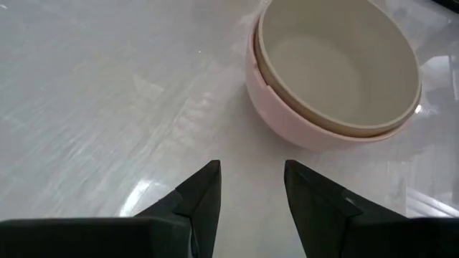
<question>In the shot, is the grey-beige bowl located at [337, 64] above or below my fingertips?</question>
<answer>Above</answer>
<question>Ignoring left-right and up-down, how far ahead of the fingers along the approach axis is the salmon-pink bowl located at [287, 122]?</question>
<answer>112 mm</answer>
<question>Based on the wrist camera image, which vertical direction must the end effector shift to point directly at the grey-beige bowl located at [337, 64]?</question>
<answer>Up</answer>
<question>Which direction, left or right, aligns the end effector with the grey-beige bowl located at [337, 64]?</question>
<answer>Right</answer>
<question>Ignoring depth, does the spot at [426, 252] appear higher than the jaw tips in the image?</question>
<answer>No</answer>
